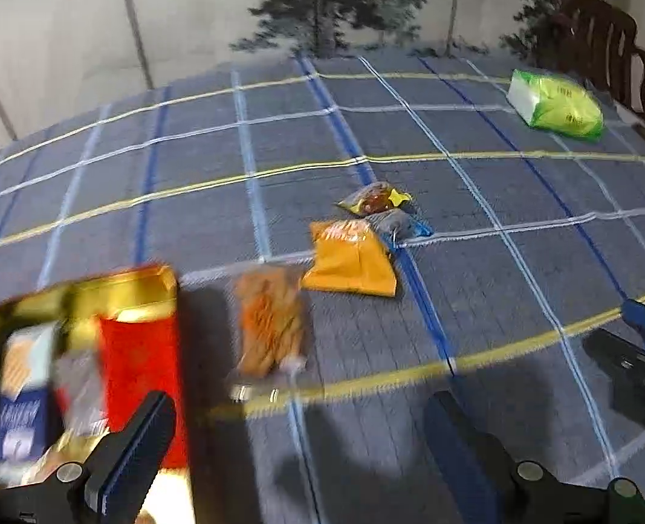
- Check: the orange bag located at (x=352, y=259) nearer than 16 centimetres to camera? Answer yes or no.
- no
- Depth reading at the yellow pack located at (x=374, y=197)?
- 29.7 centimetres
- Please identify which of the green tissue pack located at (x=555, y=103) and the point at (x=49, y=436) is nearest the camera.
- the point at (x=49, y=436)
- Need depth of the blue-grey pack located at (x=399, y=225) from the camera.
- 28.2 centimetres
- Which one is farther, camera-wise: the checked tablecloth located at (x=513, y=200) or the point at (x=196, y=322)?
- the checked tablecloth located at (x=513, y=200)
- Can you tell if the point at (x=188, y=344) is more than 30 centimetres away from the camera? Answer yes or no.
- no
